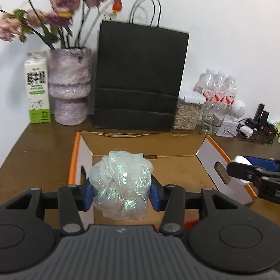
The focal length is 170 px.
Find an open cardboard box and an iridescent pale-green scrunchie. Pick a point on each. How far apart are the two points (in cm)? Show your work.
Open cardboard box: at (169, 166), depth ≈ 40.4 cm
Iridescent pale-green scrunchie: at (121, 184), depth ≈ 12.3 cm
Difference across the image ≈ 12.3 cm
Depth difference = 40.4 - 12.3 = 28.1 cm
Straight-line distance = √(difference across the image² + depth difference²) = √(12.3² + 28.1²) = 30.7 cm
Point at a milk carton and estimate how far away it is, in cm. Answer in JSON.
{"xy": [37, 89], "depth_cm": 46.7}
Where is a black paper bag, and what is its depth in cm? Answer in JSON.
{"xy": [139, 80], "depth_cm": 47.2}
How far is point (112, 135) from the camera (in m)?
0.380
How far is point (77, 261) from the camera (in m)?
0.041
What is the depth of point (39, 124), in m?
0.518
